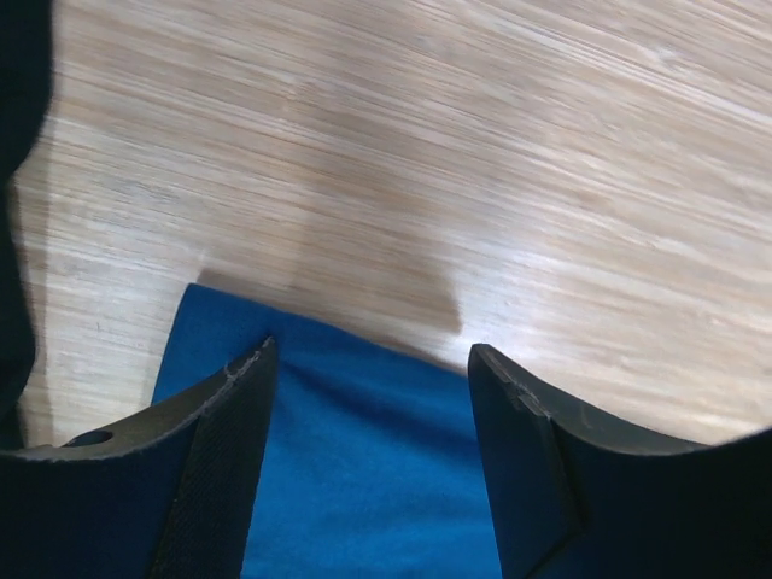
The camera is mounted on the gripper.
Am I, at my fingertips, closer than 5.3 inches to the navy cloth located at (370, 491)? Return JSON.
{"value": true}
